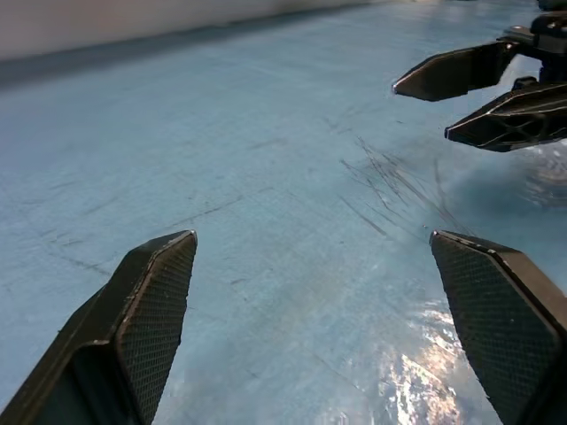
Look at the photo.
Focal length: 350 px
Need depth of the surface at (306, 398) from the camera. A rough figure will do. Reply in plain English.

It's roughly 12 centimeters from the lens.

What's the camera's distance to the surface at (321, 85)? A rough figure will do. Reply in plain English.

37 centimeters or so.

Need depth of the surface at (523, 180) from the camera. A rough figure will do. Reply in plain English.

The depth is 22 centimeters.

